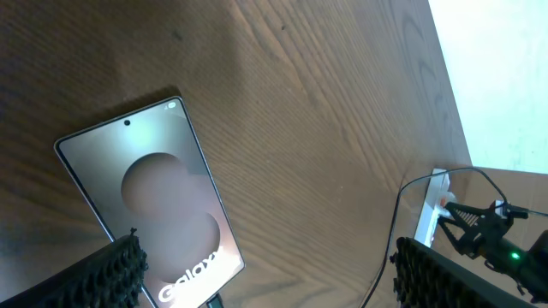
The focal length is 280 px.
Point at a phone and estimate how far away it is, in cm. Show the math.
Location: (134, 159)
Opposite edges: (106, 231), (216, 188)
Apparent size = √((216 − 106)² + (231 − 188)²) = 118 px
Real size ≈ 7.7 cm
Depth = focal length × real size ÷ apparent size = 280 × 7.7 ÷ 118 = 18.3 cm
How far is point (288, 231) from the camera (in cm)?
30.3
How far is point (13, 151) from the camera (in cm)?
14.0
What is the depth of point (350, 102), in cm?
36.1
